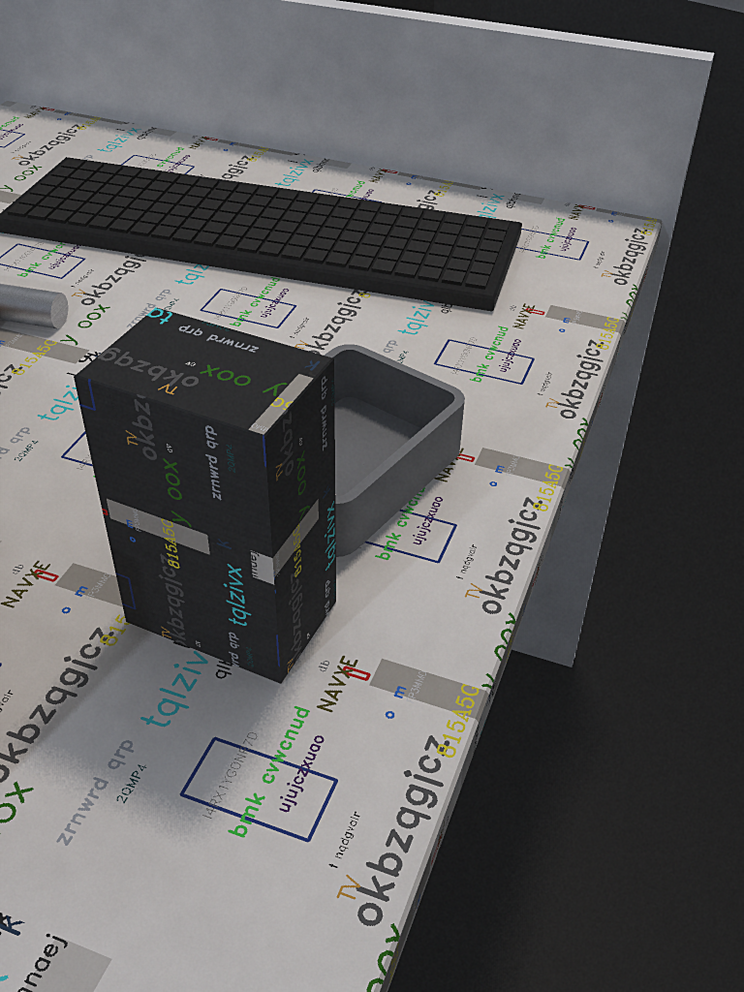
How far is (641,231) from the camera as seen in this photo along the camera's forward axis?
0.918 meters

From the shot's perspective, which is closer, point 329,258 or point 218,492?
point 218,492

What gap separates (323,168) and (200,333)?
568mm

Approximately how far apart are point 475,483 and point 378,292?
23.5cm

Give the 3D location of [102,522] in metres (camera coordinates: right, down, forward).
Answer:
(-0.163, 0.016, 0.631)

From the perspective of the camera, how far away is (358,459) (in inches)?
26.54

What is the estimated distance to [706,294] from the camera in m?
2.049

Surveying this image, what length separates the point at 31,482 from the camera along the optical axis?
65.6 centimetres

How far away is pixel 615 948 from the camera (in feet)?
3.542

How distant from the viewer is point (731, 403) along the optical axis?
5.858 ft

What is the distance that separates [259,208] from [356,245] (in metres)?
0.104

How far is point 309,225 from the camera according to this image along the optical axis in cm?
88.0

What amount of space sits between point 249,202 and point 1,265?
21.5 centimetres

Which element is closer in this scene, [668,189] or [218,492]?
[218,492]

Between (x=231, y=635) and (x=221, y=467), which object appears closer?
(x=221, y=467)

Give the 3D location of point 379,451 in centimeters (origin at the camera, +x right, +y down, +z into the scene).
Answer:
(0.5, -2.9, 68.0)

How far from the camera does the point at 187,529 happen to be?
0.494m
